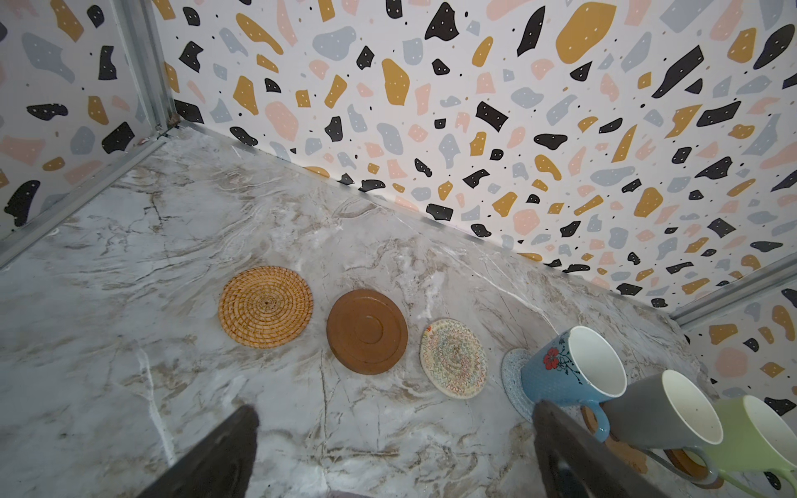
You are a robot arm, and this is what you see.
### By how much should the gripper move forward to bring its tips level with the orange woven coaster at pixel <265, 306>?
It's 0.227 m.

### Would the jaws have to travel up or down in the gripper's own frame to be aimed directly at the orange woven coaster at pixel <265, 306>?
Go down.

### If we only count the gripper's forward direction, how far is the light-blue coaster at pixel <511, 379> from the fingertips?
0.231 m.

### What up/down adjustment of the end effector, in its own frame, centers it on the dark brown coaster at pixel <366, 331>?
In the end effector's frame, the vertical correction needed to align with the dark brown coaster at pixel <366, 331> is 0.155 m down.

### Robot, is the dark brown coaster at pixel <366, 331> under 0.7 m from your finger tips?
Yes.

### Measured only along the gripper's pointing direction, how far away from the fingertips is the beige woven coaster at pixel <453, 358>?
0.233 m along the approach axis.

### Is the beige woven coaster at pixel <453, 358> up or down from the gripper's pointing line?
You'd move down.

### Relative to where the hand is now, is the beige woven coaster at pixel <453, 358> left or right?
Right for the beige woven coaster at pixel <453, 358>.

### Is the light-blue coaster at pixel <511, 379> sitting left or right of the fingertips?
Pretty sure it's right.

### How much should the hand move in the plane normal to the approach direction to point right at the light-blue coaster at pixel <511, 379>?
The gripper should go 0.176 m right and 0.237 m down.

